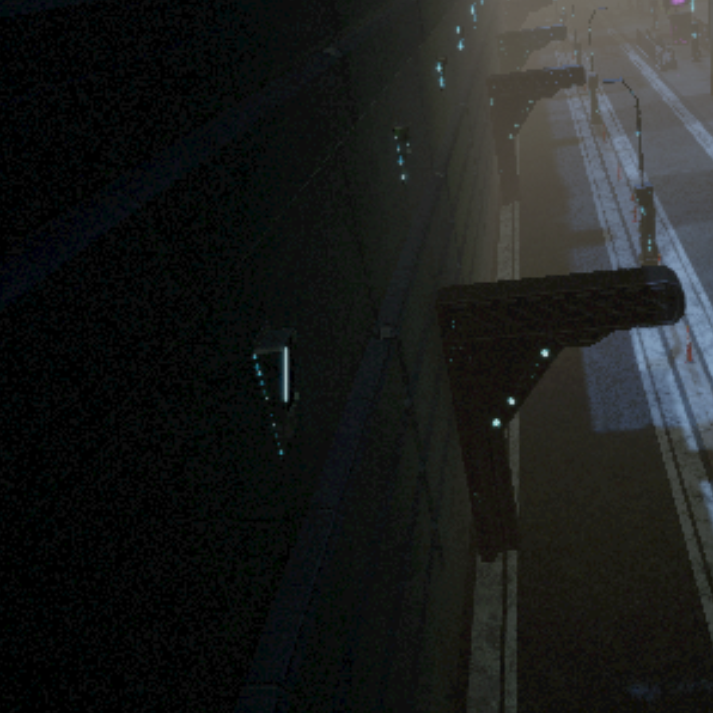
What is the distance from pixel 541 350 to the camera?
11.6 m

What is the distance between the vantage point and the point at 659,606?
39.7ft

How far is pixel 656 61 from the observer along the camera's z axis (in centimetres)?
4593

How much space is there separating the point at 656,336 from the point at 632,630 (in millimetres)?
8687

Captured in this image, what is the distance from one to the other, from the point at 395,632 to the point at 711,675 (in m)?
5.80

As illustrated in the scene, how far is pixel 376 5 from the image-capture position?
8991 millimetres

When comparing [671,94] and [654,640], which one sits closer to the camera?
[654,640]

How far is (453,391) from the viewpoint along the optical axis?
12.1m

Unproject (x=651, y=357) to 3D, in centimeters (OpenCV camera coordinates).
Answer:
(703, 0, 1773)

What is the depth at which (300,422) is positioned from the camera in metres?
6.20

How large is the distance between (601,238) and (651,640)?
50.1 ft

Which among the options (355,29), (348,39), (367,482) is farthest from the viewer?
(355,29)

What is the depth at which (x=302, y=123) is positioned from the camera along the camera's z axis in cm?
596

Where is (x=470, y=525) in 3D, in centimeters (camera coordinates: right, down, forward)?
(214, 296, 1455)

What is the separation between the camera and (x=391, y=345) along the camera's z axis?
8593 mm

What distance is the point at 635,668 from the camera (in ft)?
37.3

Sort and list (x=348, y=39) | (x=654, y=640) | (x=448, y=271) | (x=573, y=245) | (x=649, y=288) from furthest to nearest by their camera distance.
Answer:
(x=573, y=245) > (x=448, y=271) > (x=654, y=640) > (x=649, y=288) > (x=348, y=39)

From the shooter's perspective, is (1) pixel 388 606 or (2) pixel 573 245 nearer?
(1) pixel 388 606

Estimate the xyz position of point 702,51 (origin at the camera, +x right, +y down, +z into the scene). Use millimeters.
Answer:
(23694, -20763, 47420)

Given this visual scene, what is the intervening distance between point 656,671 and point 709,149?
979 inches

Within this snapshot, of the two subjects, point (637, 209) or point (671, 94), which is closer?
point (637, 209)

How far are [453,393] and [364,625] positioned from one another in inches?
226

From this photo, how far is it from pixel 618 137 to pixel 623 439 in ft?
74.2
